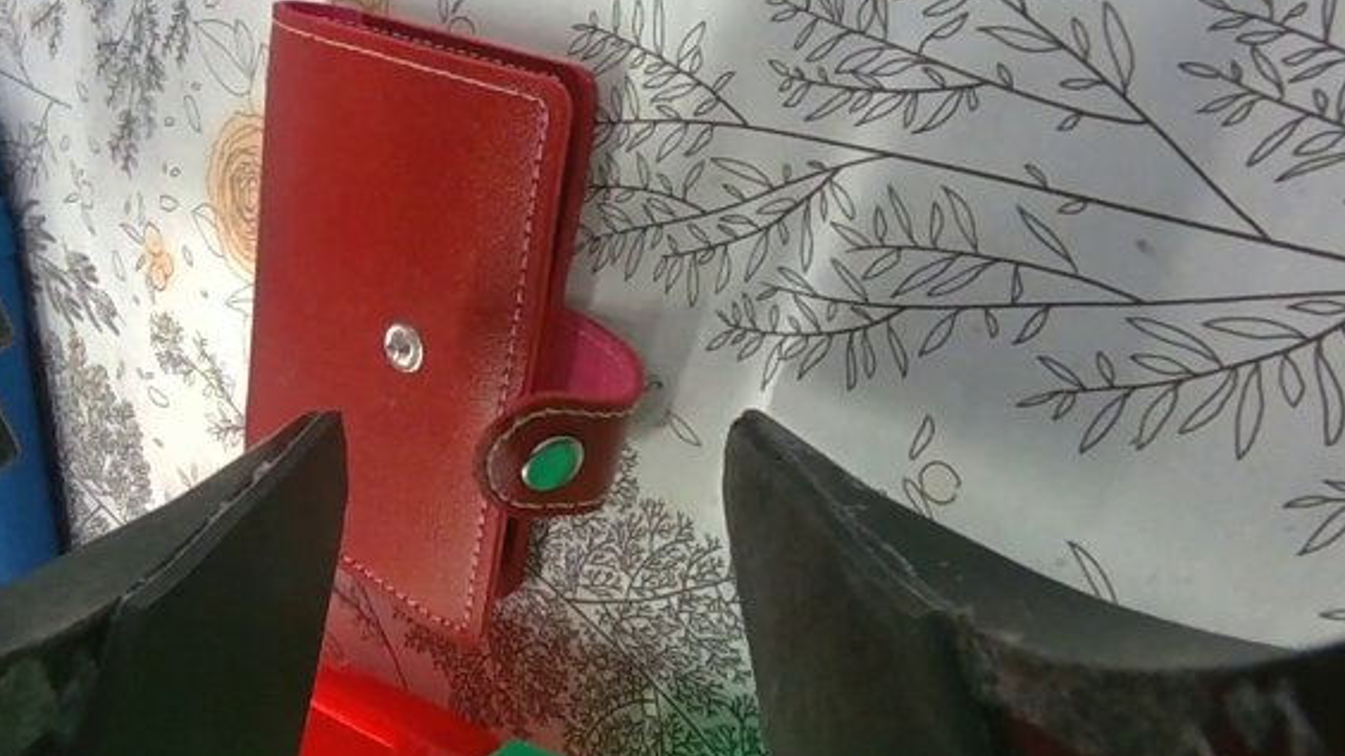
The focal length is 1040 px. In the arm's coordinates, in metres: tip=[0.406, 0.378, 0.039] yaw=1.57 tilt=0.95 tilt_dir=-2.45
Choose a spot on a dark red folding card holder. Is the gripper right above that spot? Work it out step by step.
Dark red folding card holder: at (418, 327)
Where the gripper would land: (564, 417)
Offset right in the image ≈ -0.038 m
Offset up in the image ≈ 0.008 m
Image right, in the arm's axes = (cos(yaw), sin(yaw)) = (cos(1.57), sin(1.57)) = (0.001, 1.000)
Image up, in the arm's axes = (-sin(yaw), cos(yaw)) = (-1.000, 0.001)
Move = offset right · image right + offset up · image up = -0.038 · (0.001, 1.000) + 0.008 · (-1.000, 0.001) = (-0.008, -0.038) m
Goal = tip + move = (0.406, 0.378) + (-0.008, -0.038) = (0.398, 0.340) m
Distance to move = √((-0.008)² + (-0.038)²) = 0.039 m
Lined up (within 0.02 m)? 0.039 ≥ 0.02, so no
